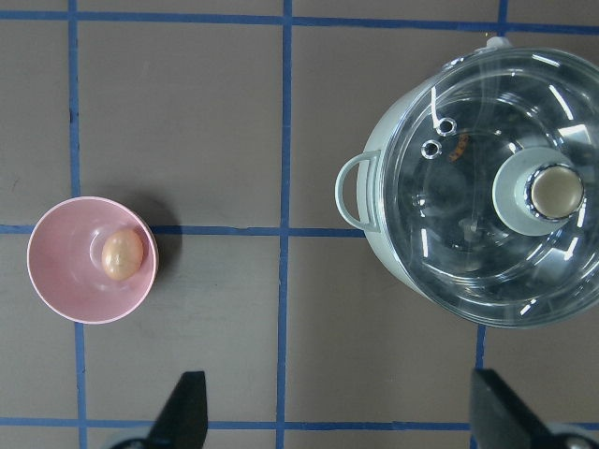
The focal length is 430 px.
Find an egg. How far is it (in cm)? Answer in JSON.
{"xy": [123, 254], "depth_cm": 47.0}
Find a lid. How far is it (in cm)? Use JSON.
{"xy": [468, 215], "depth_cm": 46.0}
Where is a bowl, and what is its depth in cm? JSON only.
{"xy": [66, 285], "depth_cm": 47.7}
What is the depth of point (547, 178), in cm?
31.2
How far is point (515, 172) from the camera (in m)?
0.335
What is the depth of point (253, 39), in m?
0.488
